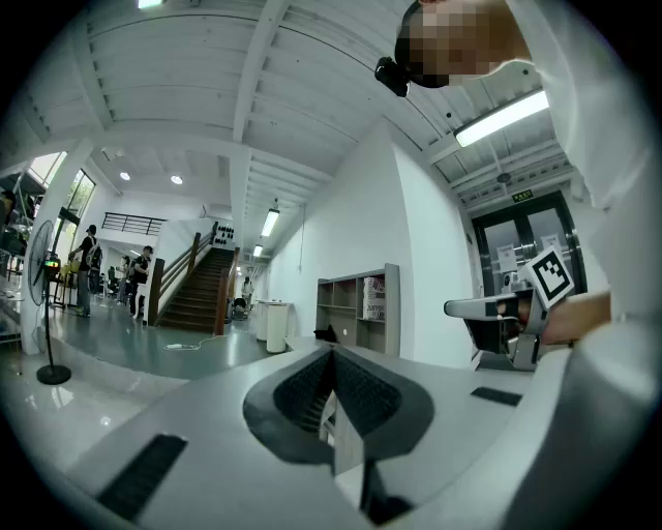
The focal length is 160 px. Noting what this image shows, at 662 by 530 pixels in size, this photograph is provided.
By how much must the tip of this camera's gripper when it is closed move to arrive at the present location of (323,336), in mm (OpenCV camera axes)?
(-70, 636, 1336)

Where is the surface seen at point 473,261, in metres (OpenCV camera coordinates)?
(2.224, -0.082, 1.905)

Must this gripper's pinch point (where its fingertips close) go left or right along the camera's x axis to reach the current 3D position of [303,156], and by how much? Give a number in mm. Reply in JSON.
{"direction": "left", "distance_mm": 335}

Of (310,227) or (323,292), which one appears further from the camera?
(310,227)

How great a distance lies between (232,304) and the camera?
13.769 feet

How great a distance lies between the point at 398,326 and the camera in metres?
0.84

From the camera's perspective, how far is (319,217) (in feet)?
7.09

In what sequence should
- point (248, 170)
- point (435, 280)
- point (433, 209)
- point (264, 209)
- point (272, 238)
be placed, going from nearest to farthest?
1. point (435, 280)
2. point (433, 209)
3. point (248, 170)
4. point (264, 209)
5. point (272, 238)

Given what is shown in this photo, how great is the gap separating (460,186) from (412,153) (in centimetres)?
133.6

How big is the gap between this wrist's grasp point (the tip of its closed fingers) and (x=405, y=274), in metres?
0.89

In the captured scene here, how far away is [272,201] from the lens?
2.76m

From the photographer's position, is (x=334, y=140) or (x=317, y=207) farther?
(x=317, y=207)

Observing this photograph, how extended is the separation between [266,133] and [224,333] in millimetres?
3496

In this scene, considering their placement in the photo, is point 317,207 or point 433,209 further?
point 317,207

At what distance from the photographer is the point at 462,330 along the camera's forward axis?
1188 mm

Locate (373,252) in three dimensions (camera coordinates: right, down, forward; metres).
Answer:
(0.334, -0.110, 1.143)

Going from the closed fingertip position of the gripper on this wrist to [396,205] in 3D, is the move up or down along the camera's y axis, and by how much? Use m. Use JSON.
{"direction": "up", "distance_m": 0.478}

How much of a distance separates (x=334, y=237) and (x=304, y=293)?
1.03 meters

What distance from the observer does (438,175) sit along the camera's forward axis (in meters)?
1.59

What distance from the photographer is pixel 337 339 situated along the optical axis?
1.38 m

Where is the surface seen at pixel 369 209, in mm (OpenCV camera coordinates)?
(337, -479, 1239)

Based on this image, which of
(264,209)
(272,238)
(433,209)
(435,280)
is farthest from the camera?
(272,238)

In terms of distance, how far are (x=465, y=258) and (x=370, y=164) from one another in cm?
154.5

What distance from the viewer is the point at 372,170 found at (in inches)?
49.19

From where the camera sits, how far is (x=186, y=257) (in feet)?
11.48

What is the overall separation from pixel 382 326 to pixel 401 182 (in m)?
1.02

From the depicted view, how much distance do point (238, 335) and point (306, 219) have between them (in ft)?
8.71
